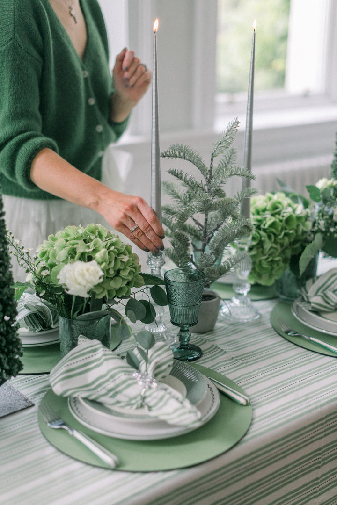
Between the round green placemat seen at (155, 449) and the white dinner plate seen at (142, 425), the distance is 5cm.
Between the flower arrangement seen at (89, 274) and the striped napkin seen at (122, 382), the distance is 21cm.
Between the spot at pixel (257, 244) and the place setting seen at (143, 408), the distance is 72cm.
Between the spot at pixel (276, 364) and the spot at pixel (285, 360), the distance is 3cm.
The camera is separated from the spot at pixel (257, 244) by 197cm.
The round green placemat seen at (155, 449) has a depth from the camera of 134cm.
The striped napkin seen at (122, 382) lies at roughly 140cm from the camera.
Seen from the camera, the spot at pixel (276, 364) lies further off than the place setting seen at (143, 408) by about 27cm.
